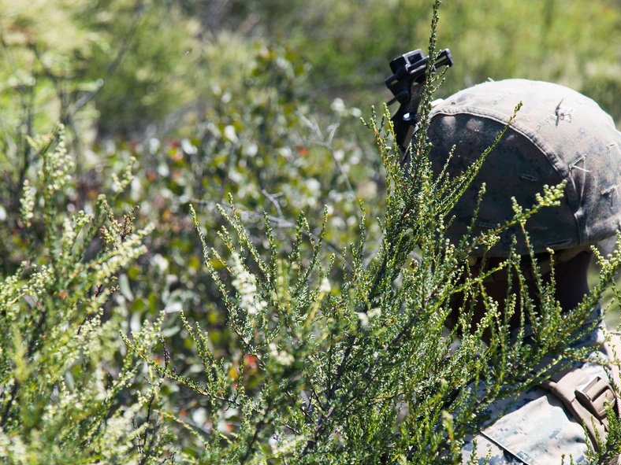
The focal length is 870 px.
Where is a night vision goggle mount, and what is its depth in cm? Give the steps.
Location: (410, 90)
Endpoints: (397, 145), (421, 49)
Span in the image = √((421 − 397)² + (145 − 49)²) = 99 px
Physical span ≈ 11.7 cm
Depth = focal length × physical span ÷ span in the image = 870 × 11.7 ÷ 99 = 102.8 cm
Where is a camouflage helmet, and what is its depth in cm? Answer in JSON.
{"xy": [534, 163], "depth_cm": 100.4}
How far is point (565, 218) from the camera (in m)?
1.015
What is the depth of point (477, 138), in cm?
101.2
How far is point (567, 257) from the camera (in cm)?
105.5
